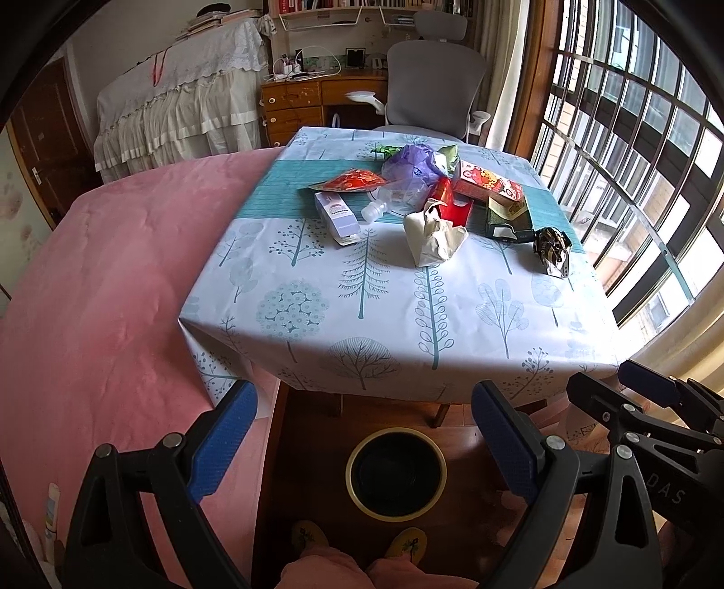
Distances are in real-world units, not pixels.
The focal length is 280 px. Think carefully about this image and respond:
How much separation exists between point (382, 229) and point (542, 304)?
26.4cm

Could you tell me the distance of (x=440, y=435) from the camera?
0.833m

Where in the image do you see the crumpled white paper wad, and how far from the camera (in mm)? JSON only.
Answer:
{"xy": [431, 236], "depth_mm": 316}

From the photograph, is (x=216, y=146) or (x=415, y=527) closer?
(x=415, y=527)

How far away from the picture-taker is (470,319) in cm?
31.8

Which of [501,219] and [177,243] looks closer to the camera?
[501,219]

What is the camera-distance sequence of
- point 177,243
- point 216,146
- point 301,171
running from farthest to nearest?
point 216,146 → point 177,243 → point 301,171

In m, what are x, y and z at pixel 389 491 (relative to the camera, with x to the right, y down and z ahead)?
(0.084, 0.547, 0.693)

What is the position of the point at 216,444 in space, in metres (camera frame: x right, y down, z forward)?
(-0.048, 0.045, 0.074)

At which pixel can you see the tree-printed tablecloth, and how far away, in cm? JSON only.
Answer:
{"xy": [363, 294], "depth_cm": 34.0}

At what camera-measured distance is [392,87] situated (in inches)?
40.67

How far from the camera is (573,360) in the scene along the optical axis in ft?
0.918

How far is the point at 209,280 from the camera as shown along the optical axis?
0.356 m

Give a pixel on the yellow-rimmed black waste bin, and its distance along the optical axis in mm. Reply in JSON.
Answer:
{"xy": [395, 473], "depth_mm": 725}

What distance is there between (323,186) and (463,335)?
324 mm

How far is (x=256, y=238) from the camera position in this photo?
0.405 metres

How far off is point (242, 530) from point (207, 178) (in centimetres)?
102.7

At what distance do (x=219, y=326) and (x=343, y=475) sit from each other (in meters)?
0.688

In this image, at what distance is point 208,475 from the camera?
6.6cm

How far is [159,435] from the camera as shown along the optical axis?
0.343m
